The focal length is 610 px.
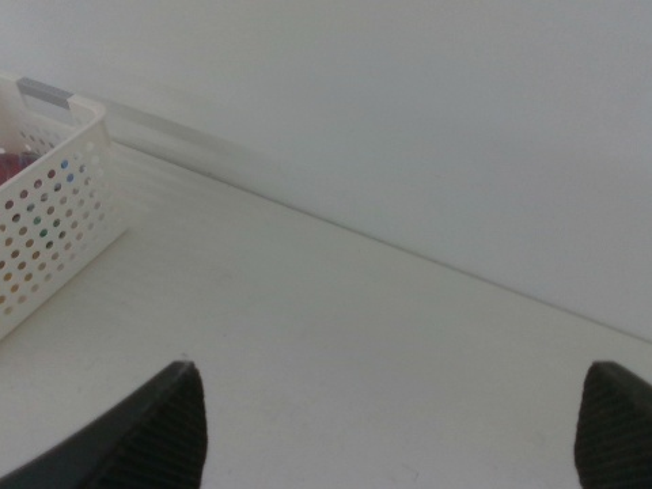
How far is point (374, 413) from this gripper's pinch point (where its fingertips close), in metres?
0.41

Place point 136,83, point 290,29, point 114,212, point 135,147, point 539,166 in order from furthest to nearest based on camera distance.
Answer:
1. point 135,147
2. point 136,83
3. point 114,212
4. point 290,29
5. point 539,166

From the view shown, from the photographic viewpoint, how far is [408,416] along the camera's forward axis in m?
0.51

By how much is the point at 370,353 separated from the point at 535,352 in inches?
5.88

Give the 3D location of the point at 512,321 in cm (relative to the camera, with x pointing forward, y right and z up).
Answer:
(57.4, 17.7, -7.3)

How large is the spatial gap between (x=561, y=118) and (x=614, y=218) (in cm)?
9.8

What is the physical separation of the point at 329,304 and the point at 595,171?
0.881 ft

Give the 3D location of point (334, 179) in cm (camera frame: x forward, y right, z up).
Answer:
(63.4, 0.9, 6.7)

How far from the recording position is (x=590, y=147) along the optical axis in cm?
45.8

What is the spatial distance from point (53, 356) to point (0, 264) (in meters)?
0.09

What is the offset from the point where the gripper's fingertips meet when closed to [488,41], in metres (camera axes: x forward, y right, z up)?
(0.326, 0.106, 0.180)

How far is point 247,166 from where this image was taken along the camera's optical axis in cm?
69.6

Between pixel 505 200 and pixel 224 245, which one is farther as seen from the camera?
pixel 224 245

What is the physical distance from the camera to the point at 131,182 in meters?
0.75

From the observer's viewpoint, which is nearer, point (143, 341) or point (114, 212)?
point (143, 341)

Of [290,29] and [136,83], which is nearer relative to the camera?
[290,29]

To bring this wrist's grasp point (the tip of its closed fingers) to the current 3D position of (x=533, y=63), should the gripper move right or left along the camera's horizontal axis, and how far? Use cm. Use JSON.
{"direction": "right", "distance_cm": 13.7}

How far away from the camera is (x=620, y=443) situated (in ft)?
0.32

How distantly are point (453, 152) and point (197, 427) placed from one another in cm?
44.9

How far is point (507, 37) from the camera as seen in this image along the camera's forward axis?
0.43 meters

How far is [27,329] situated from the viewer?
0.59m

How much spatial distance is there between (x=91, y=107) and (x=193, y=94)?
112mm

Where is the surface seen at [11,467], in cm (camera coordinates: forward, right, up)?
(49.4, -24.7, -17.6)

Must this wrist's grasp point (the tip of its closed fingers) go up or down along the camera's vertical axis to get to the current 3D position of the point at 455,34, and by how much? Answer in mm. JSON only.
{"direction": "up", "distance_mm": 189}

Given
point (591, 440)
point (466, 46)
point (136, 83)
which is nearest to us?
point (591, 440)

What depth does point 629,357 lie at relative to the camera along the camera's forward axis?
53.9 centimetres

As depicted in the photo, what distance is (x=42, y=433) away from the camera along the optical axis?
51.3 centimetres
